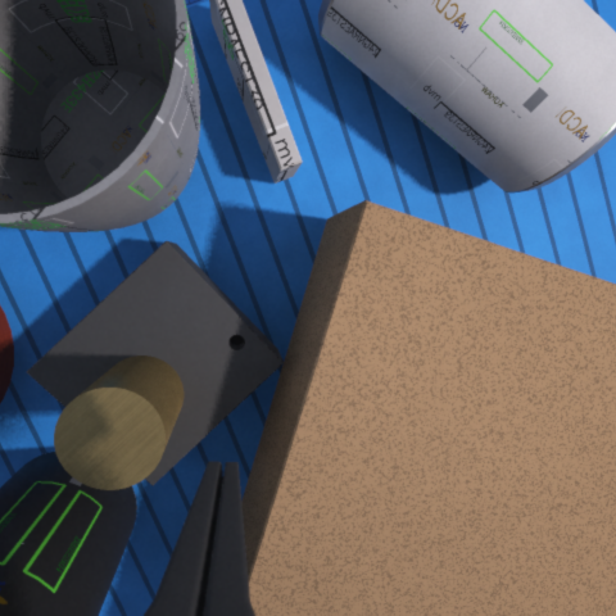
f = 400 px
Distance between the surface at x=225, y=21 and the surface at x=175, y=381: 5.9 inches
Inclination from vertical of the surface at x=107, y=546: 0°
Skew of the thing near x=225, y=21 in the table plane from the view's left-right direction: 69°
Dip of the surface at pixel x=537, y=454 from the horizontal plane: 0°
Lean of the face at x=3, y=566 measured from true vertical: 0°
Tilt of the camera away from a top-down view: 12°
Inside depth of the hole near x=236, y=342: 0.4 inches
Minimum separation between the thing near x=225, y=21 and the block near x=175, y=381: 2.2 inches
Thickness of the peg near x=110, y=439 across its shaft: 1.4 inches
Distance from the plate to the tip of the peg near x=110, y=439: 1.8 inches
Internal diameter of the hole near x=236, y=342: 0.3 inches
